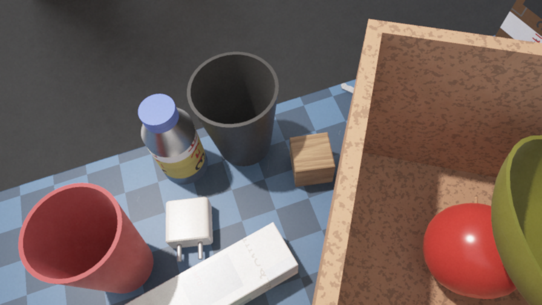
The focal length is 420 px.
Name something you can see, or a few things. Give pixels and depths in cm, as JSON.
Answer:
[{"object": "cube", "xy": [311, 159], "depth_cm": 38.5}, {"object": "cup", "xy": [83, 241], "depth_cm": 35.4}, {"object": "bottle", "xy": [172, 140], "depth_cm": 35.2}]

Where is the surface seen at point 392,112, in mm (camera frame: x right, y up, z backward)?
(102, 34, -351)

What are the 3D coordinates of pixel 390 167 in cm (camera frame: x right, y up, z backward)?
(11.7, -1.5, -41.3)

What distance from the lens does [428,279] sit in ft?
1.192

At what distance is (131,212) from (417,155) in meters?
0.281

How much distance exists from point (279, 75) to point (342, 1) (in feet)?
1.506

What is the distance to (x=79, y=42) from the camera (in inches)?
68.15

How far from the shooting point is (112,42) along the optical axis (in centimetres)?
172.3

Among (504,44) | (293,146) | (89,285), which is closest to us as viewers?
(504,44)

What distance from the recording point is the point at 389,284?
14.30 inches

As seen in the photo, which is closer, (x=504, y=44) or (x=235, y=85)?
(x=504, y=44)

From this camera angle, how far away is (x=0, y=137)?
1.538 metres

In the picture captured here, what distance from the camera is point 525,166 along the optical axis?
1.012 ft

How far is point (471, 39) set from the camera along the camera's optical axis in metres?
0.270

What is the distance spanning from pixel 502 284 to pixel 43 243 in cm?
33.3

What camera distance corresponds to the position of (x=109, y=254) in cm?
28.1

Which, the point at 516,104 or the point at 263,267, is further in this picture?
the point at 263,267

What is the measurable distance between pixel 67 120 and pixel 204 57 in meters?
0.562
